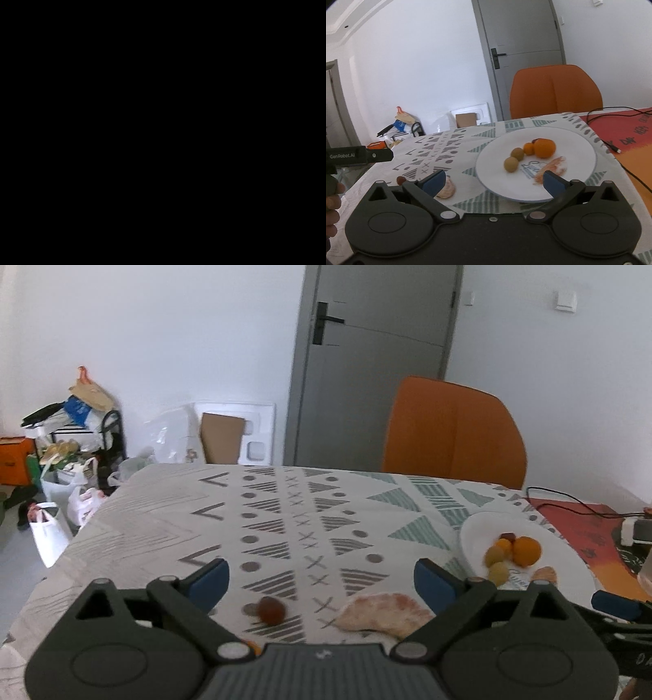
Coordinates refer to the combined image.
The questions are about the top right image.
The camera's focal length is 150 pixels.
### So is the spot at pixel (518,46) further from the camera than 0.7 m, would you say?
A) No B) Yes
B

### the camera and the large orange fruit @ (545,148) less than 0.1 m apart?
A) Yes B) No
B

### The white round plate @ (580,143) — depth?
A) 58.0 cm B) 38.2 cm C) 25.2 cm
C

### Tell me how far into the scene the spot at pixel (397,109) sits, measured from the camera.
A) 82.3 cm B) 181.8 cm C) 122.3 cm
B

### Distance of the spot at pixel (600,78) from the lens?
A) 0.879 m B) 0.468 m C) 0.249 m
A

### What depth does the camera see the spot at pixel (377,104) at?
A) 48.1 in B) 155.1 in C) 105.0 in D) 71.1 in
D

